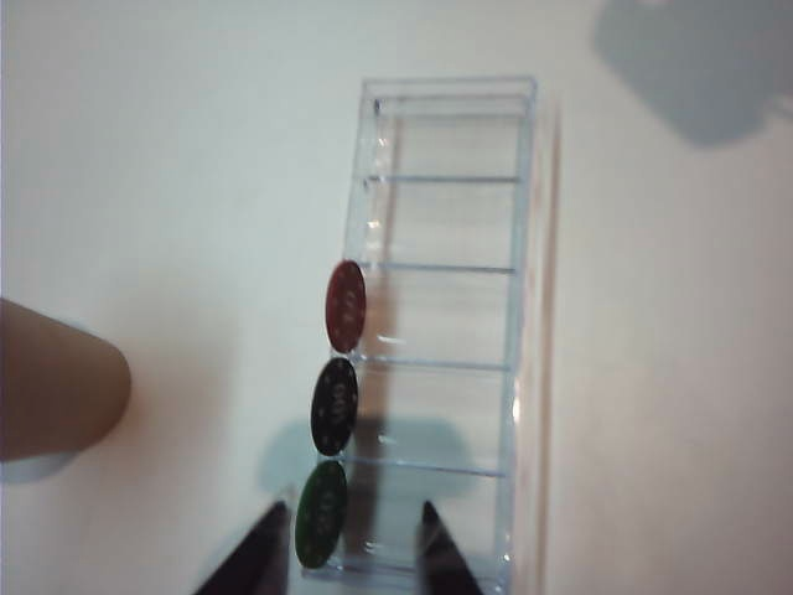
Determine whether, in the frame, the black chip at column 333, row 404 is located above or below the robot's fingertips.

above

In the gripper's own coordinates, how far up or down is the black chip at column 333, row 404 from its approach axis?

down: 0.061 m

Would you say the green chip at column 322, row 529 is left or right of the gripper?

left

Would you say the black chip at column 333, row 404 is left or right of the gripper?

left

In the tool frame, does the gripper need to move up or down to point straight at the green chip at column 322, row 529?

down

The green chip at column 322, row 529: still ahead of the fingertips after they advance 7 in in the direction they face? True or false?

false

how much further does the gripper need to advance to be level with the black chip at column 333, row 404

roughly 0.104 m

